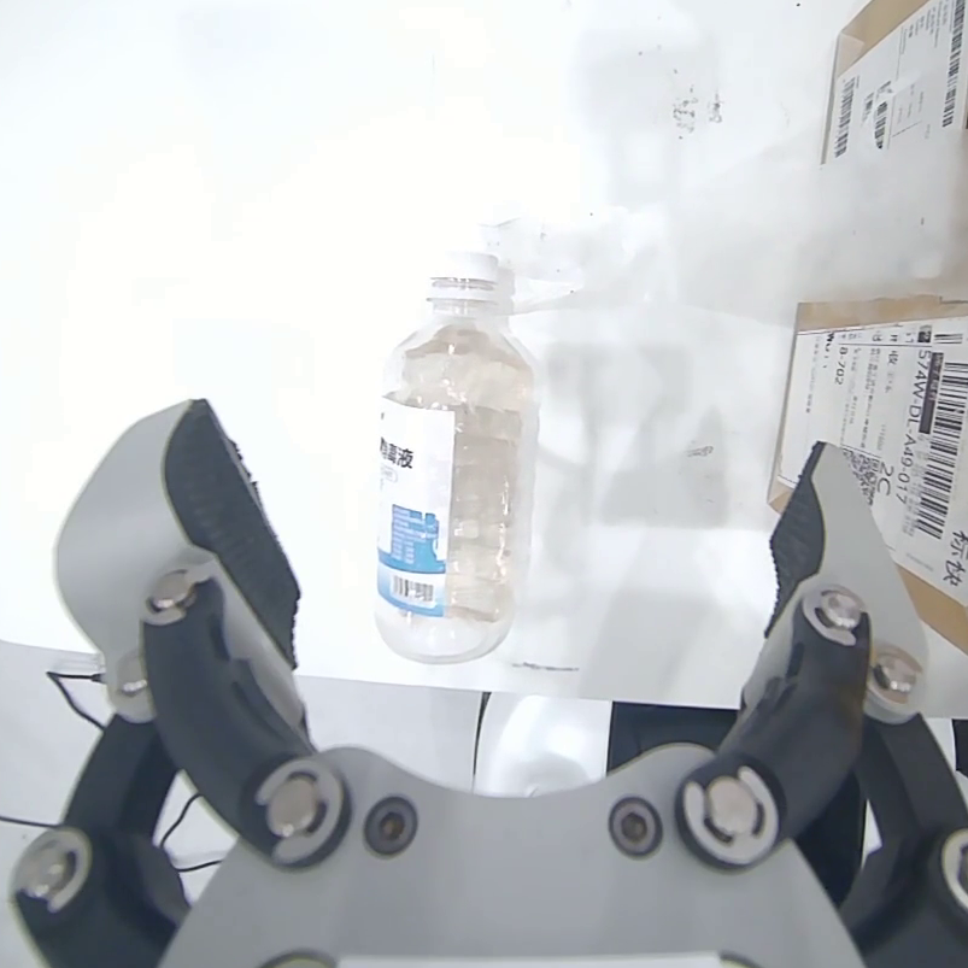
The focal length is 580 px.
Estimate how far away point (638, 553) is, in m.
0.311
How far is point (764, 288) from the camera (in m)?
0.288
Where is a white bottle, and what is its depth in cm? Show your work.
Pixel: (458, 408)
Edges: (451, 660), (462, 252)
Size in the image = sqrt((462 - 451)^2 + (660 - 252)^2) = 408 px
Physical size: about 18.2 cm
Depth = focal length * physical size / size in the image = 580 * 18.2 / 408 = 25.9 cm
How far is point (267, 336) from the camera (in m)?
0.295
